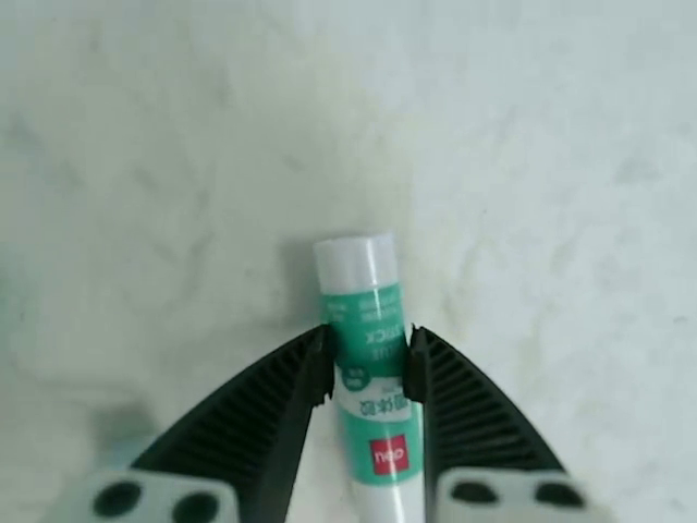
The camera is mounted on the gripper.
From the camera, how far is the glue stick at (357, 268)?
127 mm.
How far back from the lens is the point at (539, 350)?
172 mm.
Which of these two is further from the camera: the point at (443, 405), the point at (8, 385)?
The point at (8, 385).
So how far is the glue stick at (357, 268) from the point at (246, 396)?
42 mm.
